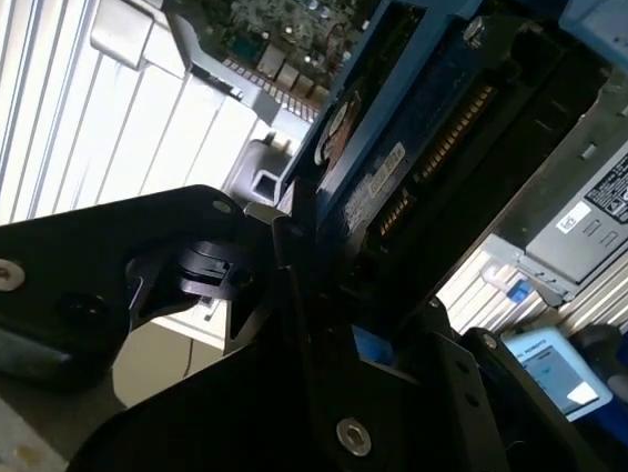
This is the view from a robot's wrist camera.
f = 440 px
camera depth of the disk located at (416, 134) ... 10.0 centimeters
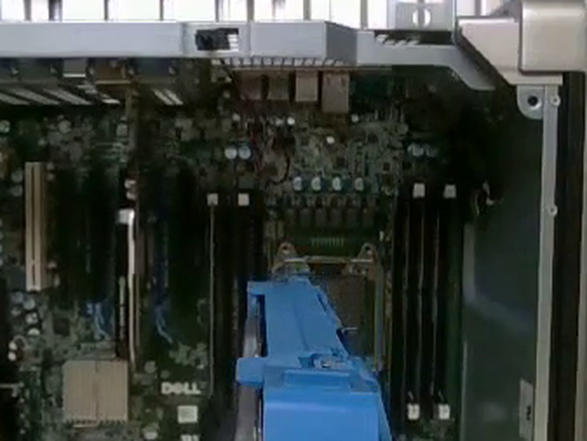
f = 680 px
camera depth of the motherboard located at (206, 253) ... 46.1 centimeters
